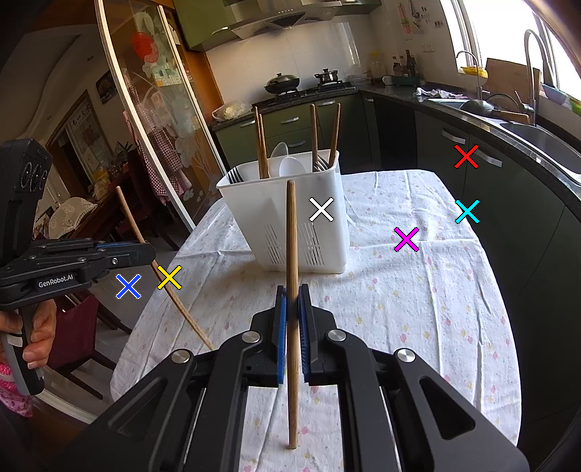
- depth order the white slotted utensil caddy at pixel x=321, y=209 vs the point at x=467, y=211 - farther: The point at x=467, y=211.
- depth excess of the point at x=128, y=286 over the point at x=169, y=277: 1258 millimeters.
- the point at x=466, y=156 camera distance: 532 millimeters.
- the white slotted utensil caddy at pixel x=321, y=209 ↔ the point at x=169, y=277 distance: 351 millimeters.
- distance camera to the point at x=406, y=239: 314 millimeters.
